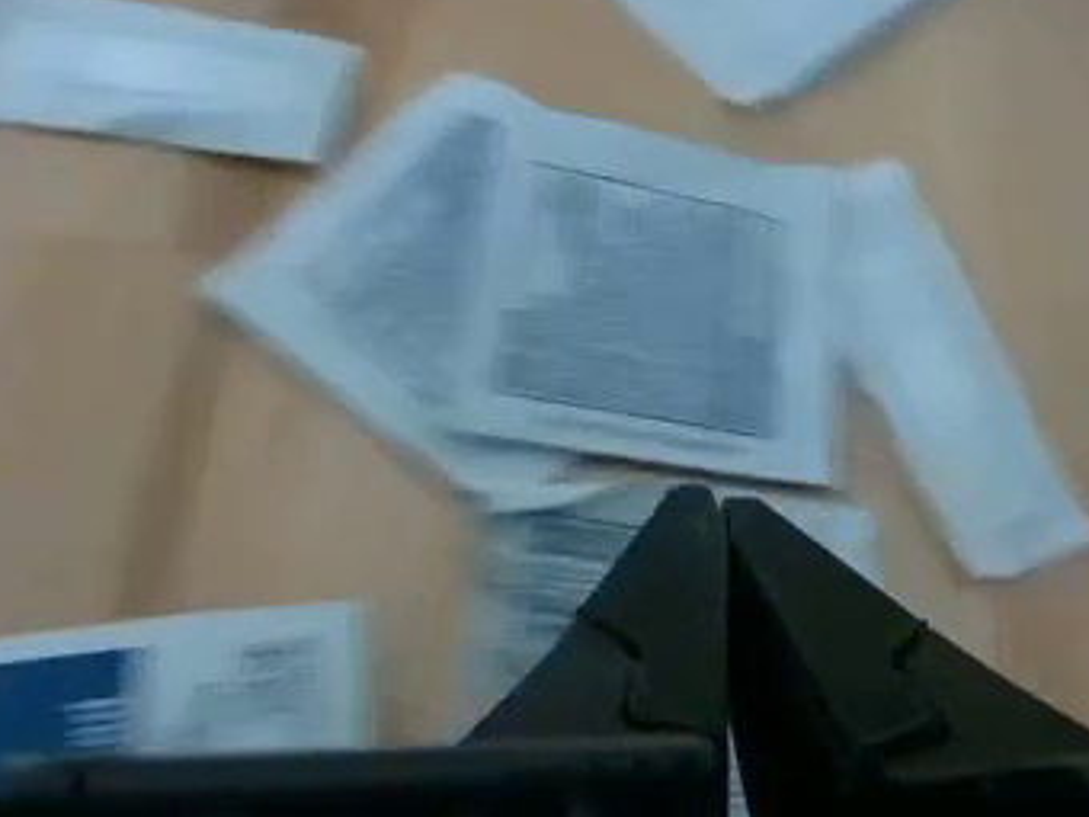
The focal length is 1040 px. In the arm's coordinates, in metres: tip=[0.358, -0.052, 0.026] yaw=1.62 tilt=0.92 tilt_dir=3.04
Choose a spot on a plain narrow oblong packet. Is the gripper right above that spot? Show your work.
Plain narrow oblong packet: pixel (924, 347)
Spot straight below the gripper: (698, 588)
Offset right in the image ≈ 0.033 m
Offset up in the image ≈ 0.035 m
Image right, in the arm's axes = (cos(yaw), sin(yaw)) = (cos(1.62), sin(1.62)) = (-0.049, 0.999)
Image up, in the arm's axes = (-sin(yaw), cos(yaw)) = (-0.999, -0.049)
Move = offset right × image right + offset up × image up = 0.033 × (-0.049, 0.999) + 0.035 × (-0.999, -0.049) = (-0.037, 0.031) m
Target = tip + move = (0.358, -0.052) + (-0.037, 0.031) = (0.321, -0.021) m
Distance to move = √((-0.037)² + 0.031²) = 0.048 m
Lined up (within 0.02 m)? 0.048 ≥ 0.02, so no
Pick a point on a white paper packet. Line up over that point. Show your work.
White paper packet: pixel (4, 49)
Spot straight below the gripper: (698, 588)
Offset right in the image ≈ -0.096 m
Offset up in the image ≈ 0.069 m
Image right, in the arm's axes = (cos(yaw), sin(yaw)) = (cos(1.62), sin(1.62)) = (-0.049, 0.999)
Image up, in the arm's axes = (-sin(yaw), cos(yaw)) = (-0.999, -0.049)
Move = offset right × image right + offset up × image up = -0.096 × (-0.049, 0.999) + 0.069 × (-0.999, -0.049) = (-0.064, -0.099) m
Target = tip + move = (0.358, -0.052) + (-0.064, -0.099) = (0.294, -0.151) m
Distance to move = √((-0.064)² + (-0.099)²) = 0.118 m
Already lined up (within 0.02 m)? 0.118 ≥ 0.02, so no
